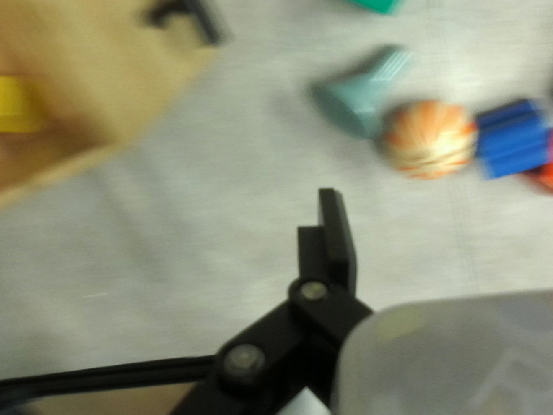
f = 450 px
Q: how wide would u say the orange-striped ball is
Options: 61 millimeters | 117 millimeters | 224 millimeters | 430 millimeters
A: 61 millimeters
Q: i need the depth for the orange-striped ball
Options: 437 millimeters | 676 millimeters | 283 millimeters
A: 283 millimeters
